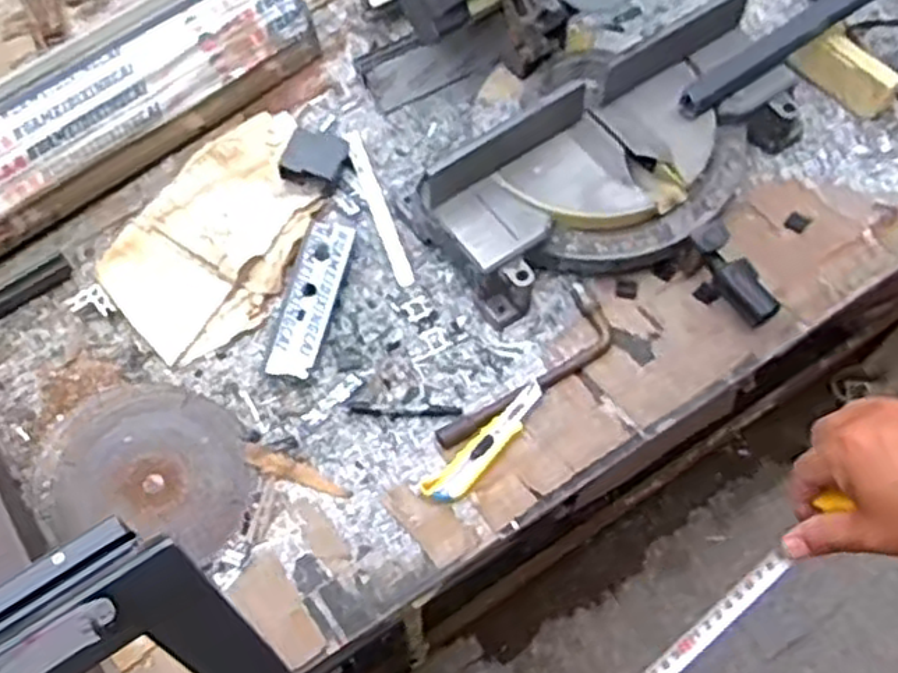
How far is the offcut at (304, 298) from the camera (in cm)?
106.8
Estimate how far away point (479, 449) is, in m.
0.975
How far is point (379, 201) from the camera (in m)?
1.111
